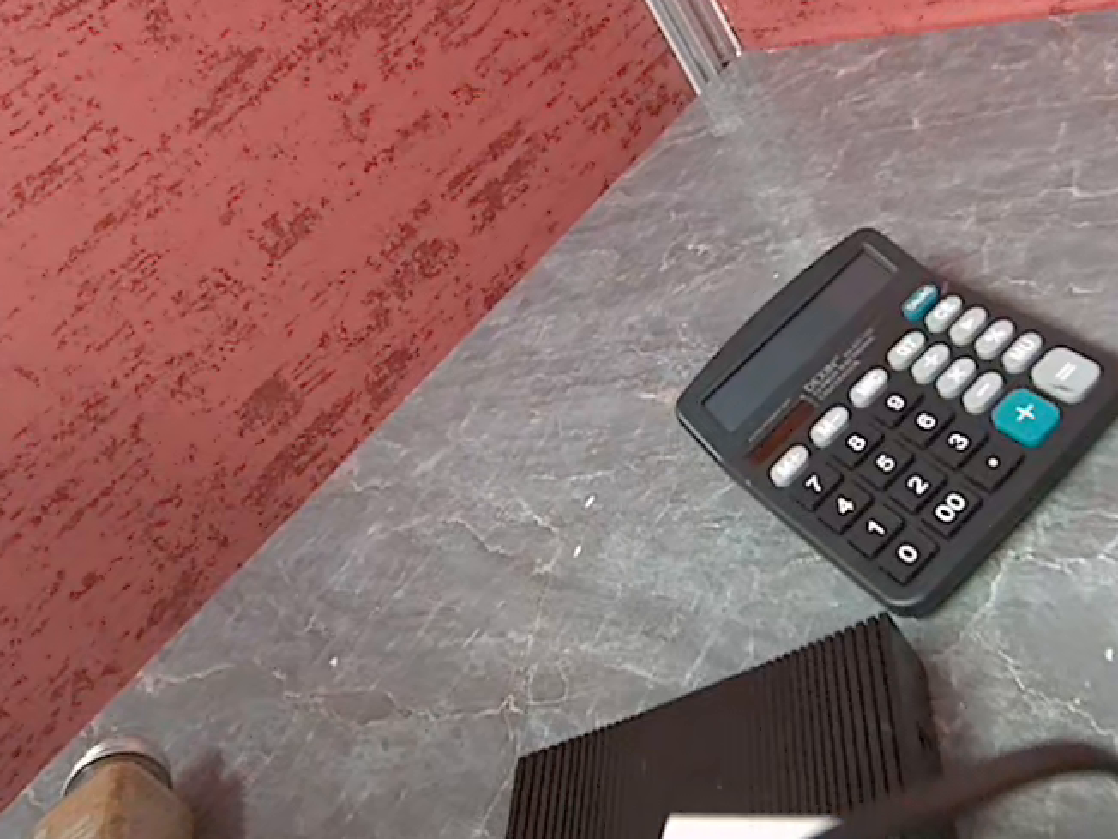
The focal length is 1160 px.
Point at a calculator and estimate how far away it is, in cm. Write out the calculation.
Pixel: (897, 405)
Endpoints: (791, 527), (993, 295)
Span in the image = sqrt((993 - 791)^2 + (527 - 295)^2) = 308 px
Real span: about 11.8 cm
Depth = focal length * real span / span in the image = 1160 * 11.8 / 308 = 44.4 cm
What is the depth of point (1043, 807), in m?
0.32
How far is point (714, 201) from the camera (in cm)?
71.5
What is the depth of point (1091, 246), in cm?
49.2
